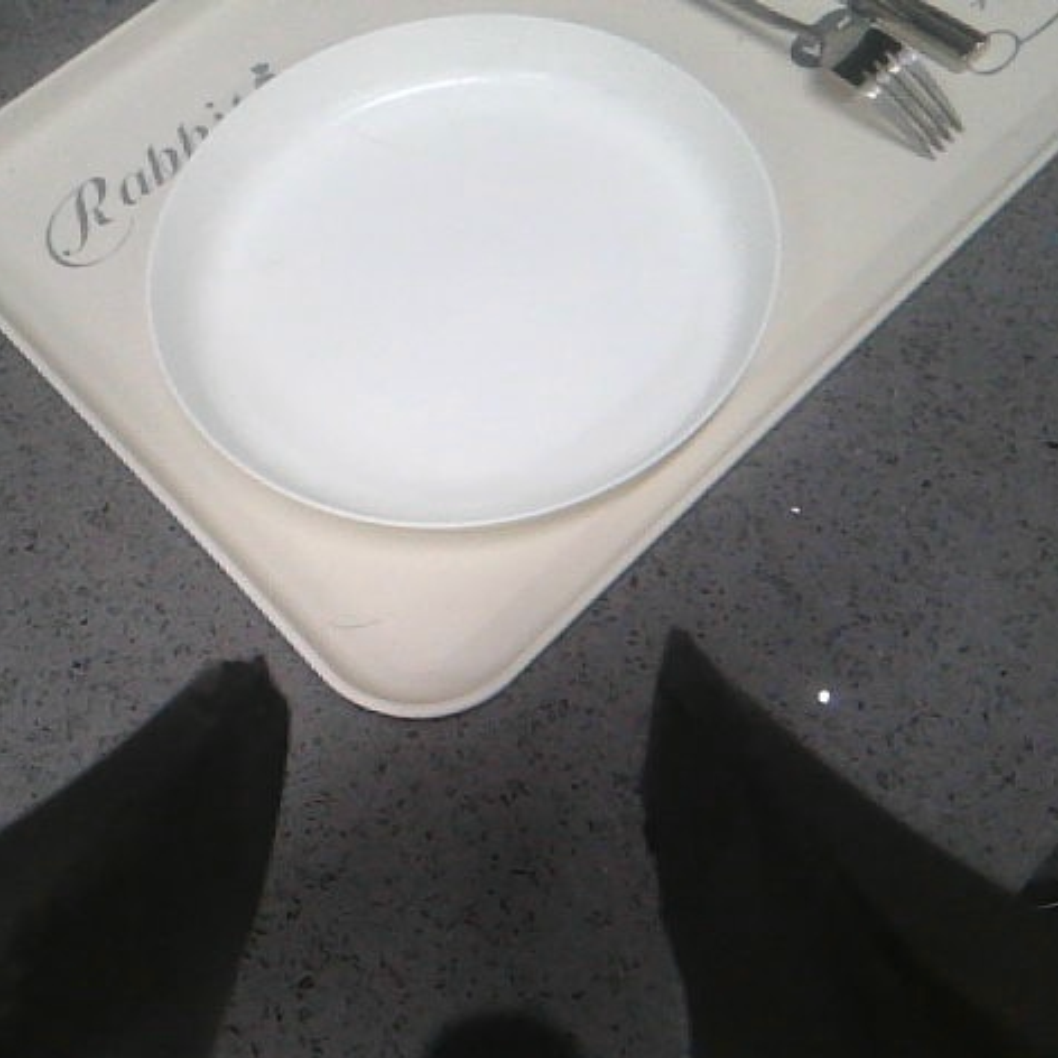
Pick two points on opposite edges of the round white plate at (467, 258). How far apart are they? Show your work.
Real span ≈ 18.4 cm
Opposite edges: (151, 271), (776, 271)
Apparent span = 776 - 151 = 625 px
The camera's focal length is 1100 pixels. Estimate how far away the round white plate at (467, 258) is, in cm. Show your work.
Distance from the camera = focal length · real span / apparent span = 1100 · 18.4 / 625 = 32.4 cm
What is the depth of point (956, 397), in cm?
30.5
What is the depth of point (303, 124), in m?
0.362
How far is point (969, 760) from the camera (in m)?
0.262
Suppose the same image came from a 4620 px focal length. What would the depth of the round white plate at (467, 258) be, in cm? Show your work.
Distance from the camera = focal length · real span / apparent span = 4620 · 18.4 / 625 = 136.0 cm
